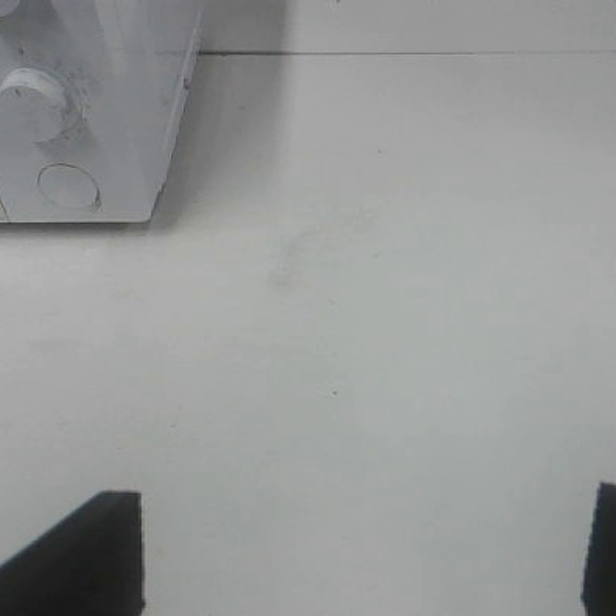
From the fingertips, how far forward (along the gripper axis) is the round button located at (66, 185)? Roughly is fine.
394 millimeters
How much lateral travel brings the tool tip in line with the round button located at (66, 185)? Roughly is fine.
left 179 millimeters
